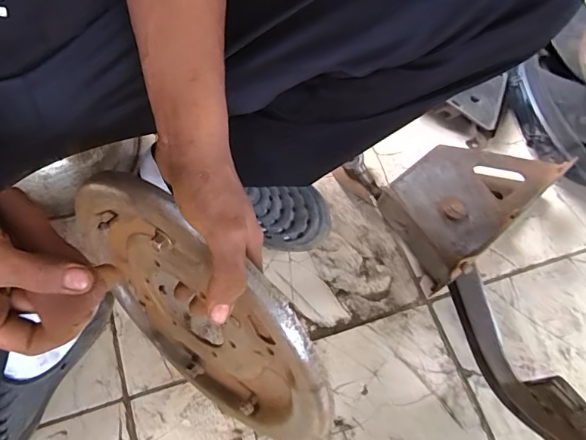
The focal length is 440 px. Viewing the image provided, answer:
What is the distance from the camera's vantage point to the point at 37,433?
485mm

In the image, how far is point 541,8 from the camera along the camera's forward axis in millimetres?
296

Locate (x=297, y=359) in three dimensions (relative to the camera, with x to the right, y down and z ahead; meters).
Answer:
(0.000, 0.092, 0.313)

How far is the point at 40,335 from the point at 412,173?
0.504 meters

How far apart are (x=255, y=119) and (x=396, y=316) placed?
0.344 metres

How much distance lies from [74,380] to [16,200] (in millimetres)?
326

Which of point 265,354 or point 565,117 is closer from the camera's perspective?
point 265,354

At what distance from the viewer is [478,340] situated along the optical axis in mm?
559

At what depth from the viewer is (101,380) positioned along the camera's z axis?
520mm

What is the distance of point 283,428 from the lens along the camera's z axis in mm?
412

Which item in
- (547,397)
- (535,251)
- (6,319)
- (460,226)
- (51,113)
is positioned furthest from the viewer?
(535,251)

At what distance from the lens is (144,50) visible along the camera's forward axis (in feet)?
0.947

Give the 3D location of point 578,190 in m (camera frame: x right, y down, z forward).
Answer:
(0.405, -0.050, 0.716)

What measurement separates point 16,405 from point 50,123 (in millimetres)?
294

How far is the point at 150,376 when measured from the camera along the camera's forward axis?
21.02 inches

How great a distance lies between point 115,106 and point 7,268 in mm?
181

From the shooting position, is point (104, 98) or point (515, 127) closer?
point (104, 98)

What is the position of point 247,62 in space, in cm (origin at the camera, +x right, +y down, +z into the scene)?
(-3.6, -12.4, 32.7)

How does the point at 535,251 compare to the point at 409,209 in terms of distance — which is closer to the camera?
the point at 409,209

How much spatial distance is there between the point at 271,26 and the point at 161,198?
0.151 m

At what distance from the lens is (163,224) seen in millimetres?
313

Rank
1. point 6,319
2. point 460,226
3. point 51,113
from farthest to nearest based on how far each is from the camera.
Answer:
point 460,226
point 51,113
point 6,319

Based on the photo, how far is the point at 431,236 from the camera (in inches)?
23.01
